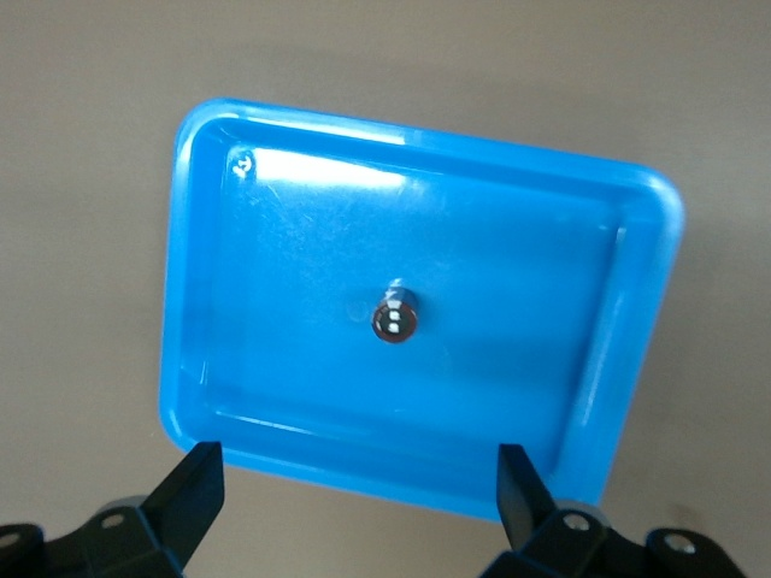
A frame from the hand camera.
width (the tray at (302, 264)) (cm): 33.4
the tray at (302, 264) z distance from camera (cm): 34.6
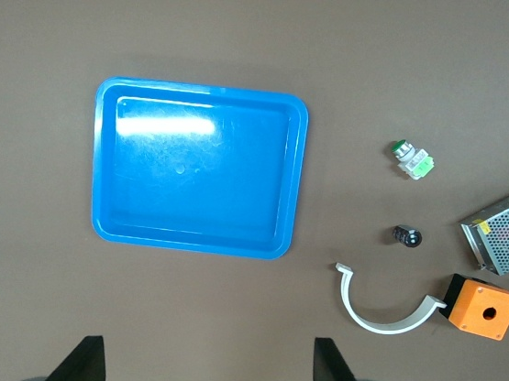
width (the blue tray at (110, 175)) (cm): 33.5
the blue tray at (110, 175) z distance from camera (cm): 59.6
